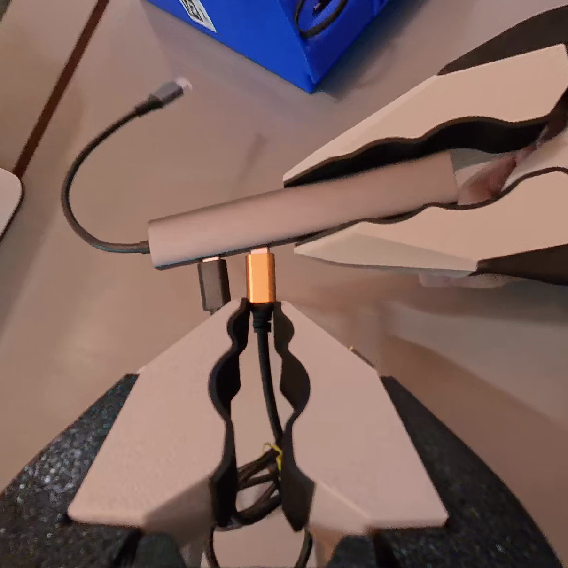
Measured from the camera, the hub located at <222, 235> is 15 cm away.
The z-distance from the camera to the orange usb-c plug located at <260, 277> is 15 cm.
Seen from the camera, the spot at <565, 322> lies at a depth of 23 cm.
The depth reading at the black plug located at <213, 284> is 16 cm.
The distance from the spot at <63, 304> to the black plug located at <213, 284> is 26 cm.
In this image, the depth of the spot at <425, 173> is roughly 15 cm.
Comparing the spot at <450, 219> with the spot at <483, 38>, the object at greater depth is the spot at <483, 38>.
